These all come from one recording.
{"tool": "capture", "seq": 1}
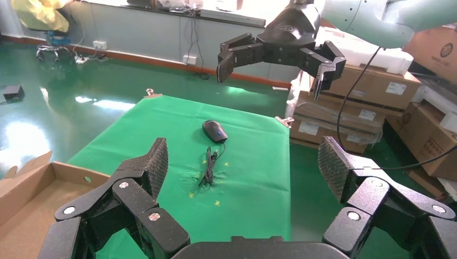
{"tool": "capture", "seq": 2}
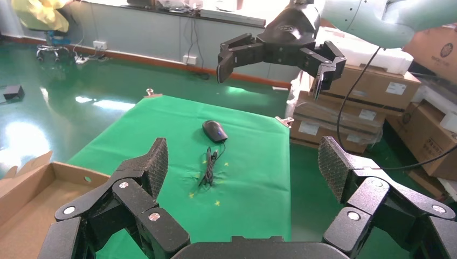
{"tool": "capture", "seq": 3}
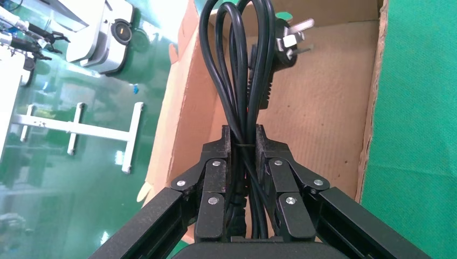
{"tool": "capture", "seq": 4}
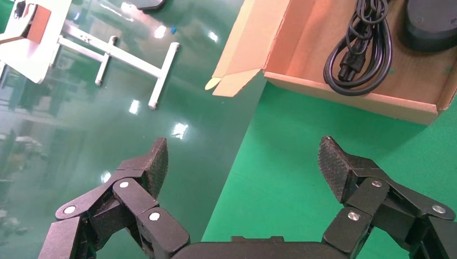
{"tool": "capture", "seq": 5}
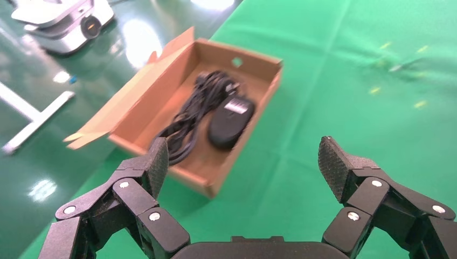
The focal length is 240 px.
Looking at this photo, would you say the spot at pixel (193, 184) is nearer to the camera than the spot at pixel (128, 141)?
yes
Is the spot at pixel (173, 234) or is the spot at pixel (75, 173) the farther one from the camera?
the spot at pixel (75, 173)
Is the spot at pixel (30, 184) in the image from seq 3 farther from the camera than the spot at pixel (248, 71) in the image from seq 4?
yes
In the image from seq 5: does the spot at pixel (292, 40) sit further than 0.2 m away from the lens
yes
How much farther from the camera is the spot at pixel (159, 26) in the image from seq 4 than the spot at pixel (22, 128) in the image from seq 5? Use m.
0.34 m
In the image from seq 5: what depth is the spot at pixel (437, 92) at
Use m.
0.38 m
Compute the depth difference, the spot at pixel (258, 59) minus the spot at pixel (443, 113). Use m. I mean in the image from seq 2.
-1.46 m
